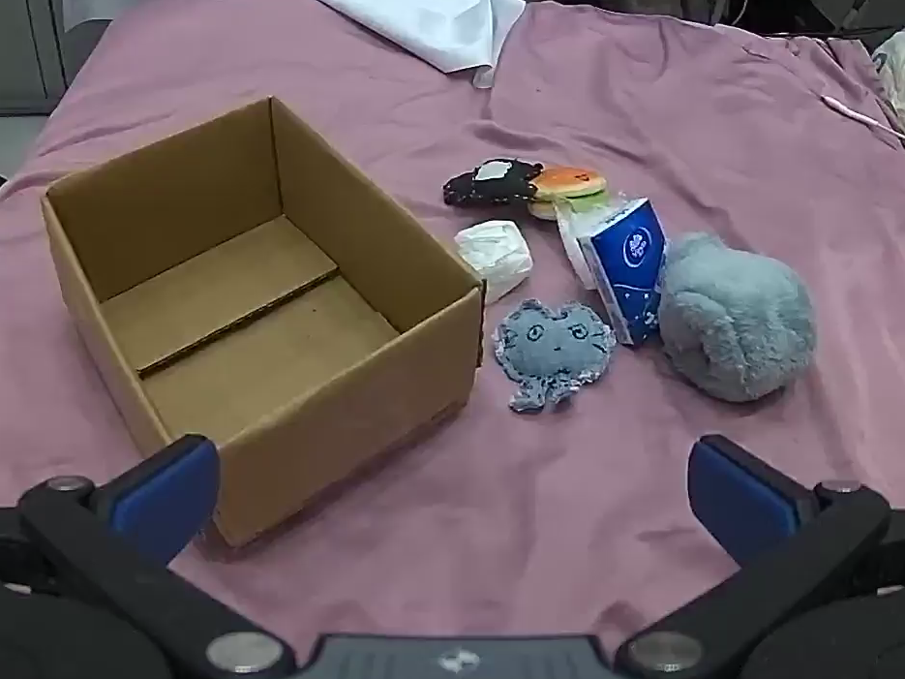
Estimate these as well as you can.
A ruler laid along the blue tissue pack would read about 2.9 in.
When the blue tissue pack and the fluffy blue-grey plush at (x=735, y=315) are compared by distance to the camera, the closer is the fluffy blue-grey plush.
